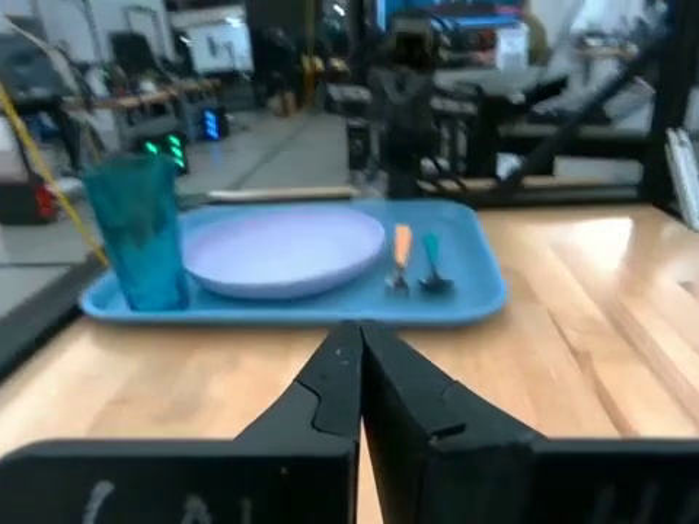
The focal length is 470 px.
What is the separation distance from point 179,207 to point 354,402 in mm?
798

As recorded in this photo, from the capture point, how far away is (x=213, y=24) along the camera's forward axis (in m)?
5.353

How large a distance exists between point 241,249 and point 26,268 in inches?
118.25

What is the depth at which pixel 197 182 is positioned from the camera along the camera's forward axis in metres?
4.243

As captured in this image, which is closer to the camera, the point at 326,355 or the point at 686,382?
the point at 326,355

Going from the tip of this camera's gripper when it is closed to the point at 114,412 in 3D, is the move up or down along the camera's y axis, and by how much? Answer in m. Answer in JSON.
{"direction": "down", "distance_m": 0.097}

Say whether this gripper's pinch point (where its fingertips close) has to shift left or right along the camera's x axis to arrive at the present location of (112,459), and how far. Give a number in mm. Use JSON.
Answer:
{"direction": "left", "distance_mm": 20}

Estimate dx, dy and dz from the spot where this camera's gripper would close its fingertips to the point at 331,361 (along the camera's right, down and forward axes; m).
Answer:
(-0.006, -0.003, -0.028)

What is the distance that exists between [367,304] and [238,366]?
148mm

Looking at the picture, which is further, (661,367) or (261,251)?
(261,251)

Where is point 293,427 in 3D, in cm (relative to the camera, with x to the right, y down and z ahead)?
(-0.7, 2.1, 6.0)

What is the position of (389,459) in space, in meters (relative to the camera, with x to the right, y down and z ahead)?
(0.007, 0.033, 0.079)

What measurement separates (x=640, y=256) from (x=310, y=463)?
0.613 metres

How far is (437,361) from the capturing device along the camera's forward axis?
392 millimetres

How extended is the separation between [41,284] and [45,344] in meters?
2.718

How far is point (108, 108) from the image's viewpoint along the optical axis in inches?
178.98

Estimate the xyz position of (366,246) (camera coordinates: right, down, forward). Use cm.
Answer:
(1.9, -1.9, 57.9)

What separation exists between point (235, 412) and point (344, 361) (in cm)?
29.5

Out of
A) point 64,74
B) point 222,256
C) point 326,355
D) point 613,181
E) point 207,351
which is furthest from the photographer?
point 64,74

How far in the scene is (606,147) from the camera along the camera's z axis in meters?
0.901

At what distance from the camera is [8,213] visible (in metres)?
3.776

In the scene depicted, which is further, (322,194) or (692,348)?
(322,194)

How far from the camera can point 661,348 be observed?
39.3 centimetres

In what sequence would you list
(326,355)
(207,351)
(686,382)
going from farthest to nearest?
1. (207,351)
2. (686,382)
3. (326,355)

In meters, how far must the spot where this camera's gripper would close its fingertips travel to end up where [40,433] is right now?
0.343

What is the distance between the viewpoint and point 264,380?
38.1 centimetres

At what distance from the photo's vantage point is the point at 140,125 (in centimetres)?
480.4
